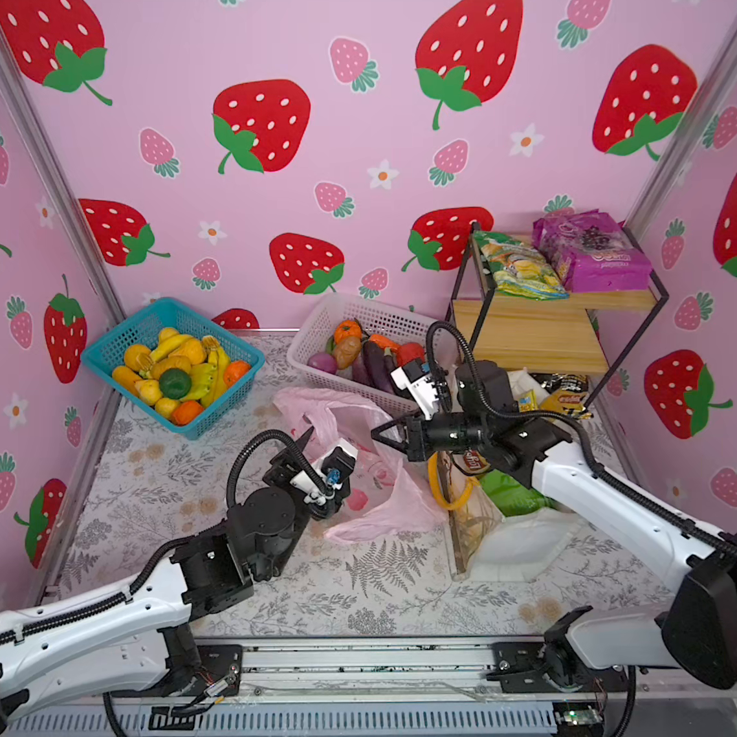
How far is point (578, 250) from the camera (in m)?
0.798
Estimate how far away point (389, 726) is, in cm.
71.0
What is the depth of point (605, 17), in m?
0.759
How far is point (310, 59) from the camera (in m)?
0.810
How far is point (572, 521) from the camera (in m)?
0.918
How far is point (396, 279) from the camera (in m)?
1.167
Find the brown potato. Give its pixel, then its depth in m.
(347, 349), 1.115 m
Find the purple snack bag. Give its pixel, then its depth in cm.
(592, 252), 78.9 cm
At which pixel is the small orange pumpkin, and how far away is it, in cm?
(346, 329), 117.5 cm
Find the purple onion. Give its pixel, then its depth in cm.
(325, 362), 111.3 cm
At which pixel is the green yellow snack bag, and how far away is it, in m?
(518, 270), 0.800 m
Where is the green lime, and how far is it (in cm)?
(175, 384), 101.1 cm
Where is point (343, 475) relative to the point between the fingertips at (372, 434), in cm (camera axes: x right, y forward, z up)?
-5.3, -20.6, -2.4
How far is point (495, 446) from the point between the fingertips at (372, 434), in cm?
21.5
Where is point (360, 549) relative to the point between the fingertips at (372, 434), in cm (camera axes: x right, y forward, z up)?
-1.2, 11.8, -23.0
